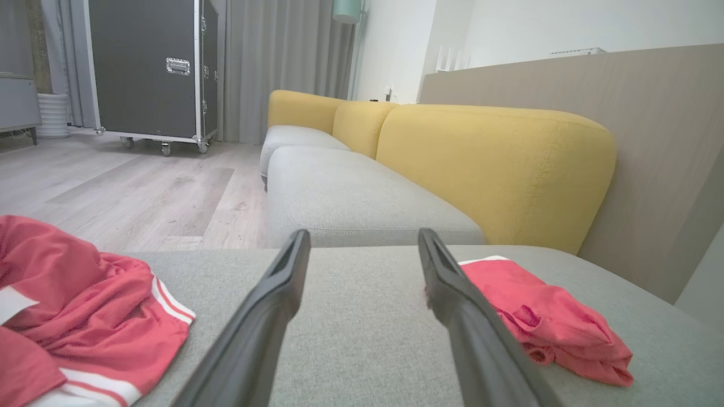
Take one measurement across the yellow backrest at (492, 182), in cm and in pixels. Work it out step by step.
Actual size ≈ 42.2 cm
Edge pixels: (486, 238), (501, 108)
Size in the image = √((501 − 486)² + (238 − 108)²) = 131 px
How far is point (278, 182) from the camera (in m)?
0.93
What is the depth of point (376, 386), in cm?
21.5
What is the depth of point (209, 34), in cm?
227.2
